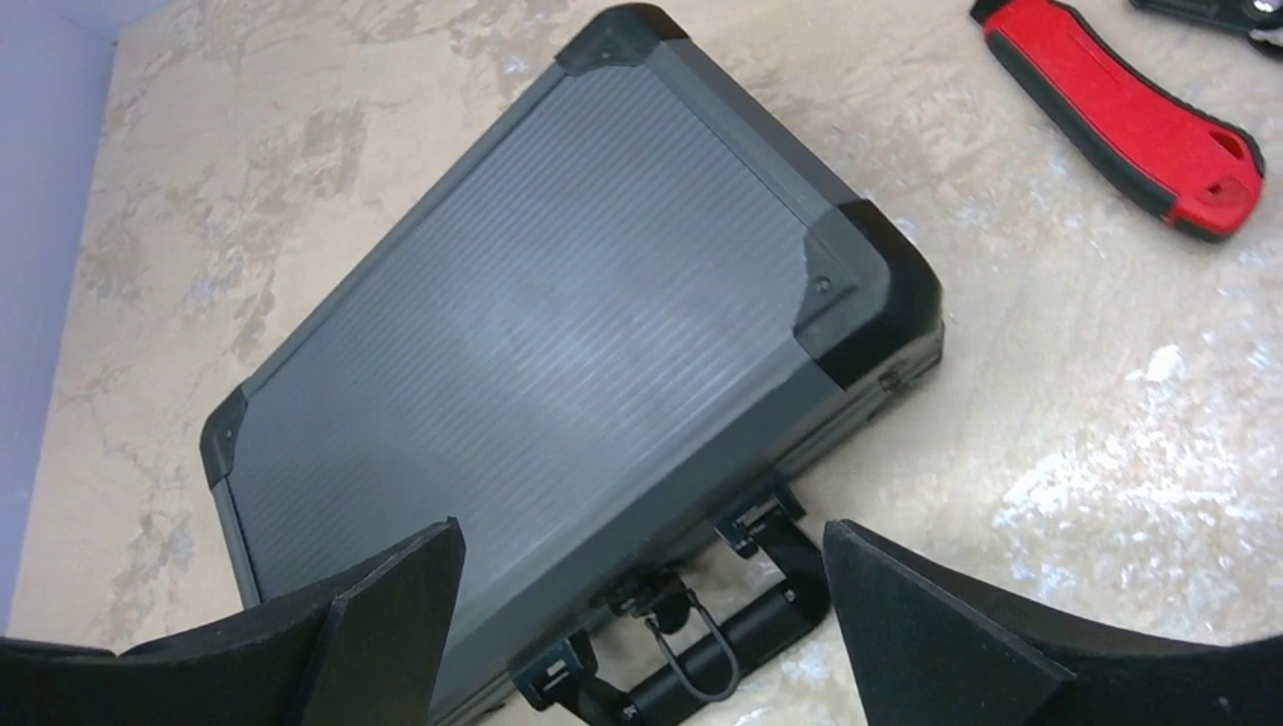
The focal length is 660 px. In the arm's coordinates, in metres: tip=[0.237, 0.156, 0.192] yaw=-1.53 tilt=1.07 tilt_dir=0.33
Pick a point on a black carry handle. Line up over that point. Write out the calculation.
Black carry handle: at (701, 673)
Going straight down, the gripper lands at: (804, 541)
Offset right in the picture ≈ -0.053 m
Offset up in the picture ≈ -0.056 m
Picture right, in the arm's axes = (cos(yaw), sin(yaw)) = (cos(-1.53), sin(-1.53)) = (0.041, -0.999)
Picture up, in the arm's axes = (-sin(yaw), cos(yaw)) = (0.999, 0.041)
Move = offset right × picture right + offset up × picture up = -0.053 × (0.041, -0.999) + (-0.056) × (0.999, 0.041) = (-0.058, 0.051) m
Target = tip + move = (0.237, 0.156) + (-0.058, 0.051) = (0.179, 0.207) m
Length of the move = √((-0.058)² + 0.051²) = 0.077 m
Lined up to begin with (within 0.02 m)? 0.077 ≥ 0.02, so no
